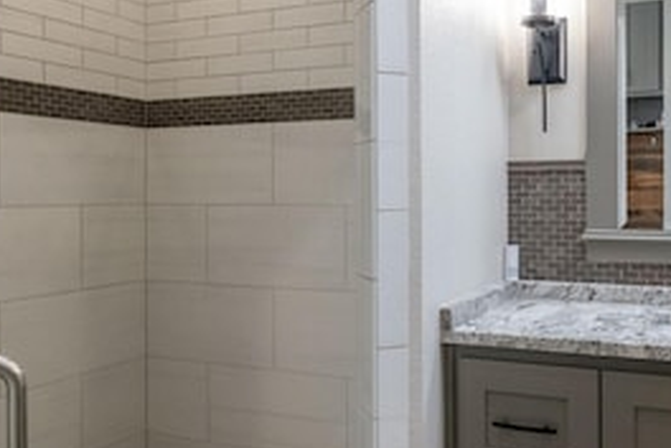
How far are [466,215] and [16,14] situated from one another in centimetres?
169

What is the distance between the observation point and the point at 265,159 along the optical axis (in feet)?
8.86

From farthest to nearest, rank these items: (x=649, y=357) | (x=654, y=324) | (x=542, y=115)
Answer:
1. (x=542, y=115)
2. (x=654, y=324)
3. (x=649, y=357)

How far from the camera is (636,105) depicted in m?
2.08

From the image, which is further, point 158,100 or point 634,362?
point 158,100

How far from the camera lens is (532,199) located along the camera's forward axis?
7.39ft

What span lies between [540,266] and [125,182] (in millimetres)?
1666

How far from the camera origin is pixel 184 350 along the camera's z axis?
292 centimetres

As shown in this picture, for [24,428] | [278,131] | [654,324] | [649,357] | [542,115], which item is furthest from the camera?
[278,131]

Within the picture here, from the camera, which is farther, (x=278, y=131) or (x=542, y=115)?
(x=278, y=131)

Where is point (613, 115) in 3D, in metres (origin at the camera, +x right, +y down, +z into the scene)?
(0.91, -0.35, 2.11)

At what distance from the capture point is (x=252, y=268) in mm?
2740

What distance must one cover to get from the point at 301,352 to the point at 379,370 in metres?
1.05

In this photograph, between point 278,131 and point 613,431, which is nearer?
point 613,431

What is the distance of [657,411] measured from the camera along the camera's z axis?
1.50m

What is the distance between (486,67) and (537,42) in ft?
0.80

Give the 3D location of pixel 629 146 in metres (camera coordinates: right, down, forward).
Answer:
(0.96, -0.25, 2.09)

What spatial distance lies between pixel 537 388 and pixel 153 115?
78.0 inches

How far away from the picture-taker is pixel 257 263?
107 inches

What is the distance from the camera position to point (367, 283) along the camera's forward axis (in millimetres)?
1627

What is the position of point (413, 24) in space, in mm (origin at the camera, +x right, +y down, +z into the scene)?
(195, -475, 1618)

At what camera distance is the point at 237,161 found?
2.77 metres

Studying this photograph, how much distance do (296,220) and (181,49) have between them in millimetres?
858
